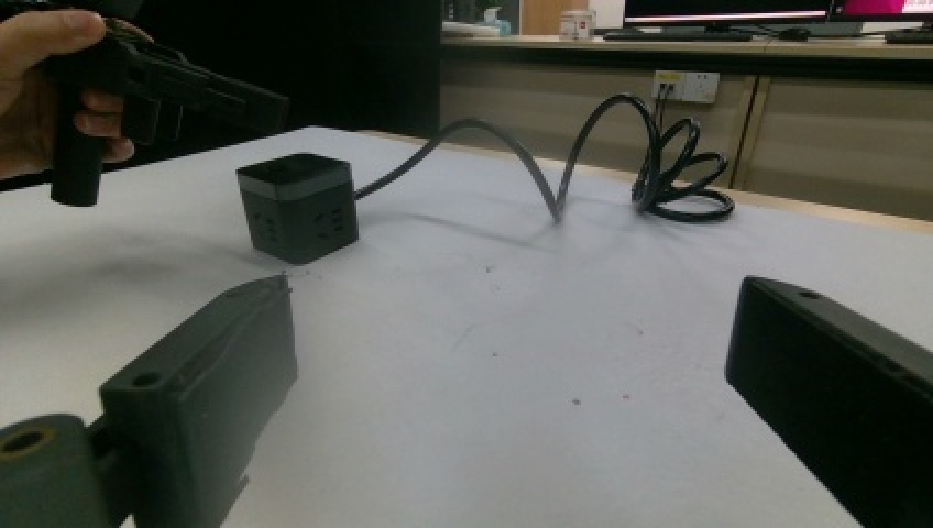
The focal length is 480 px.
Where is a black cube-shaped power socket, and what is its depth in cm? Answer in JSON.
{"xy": [300, 205], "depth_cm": 30.2}
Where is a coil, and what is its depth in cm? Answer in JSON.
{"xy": [676, 166], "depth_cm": 38.6}
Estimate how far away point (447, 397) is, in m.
0.21
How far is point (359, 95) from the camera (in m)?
1.30
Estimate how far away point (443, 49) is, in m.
1.74
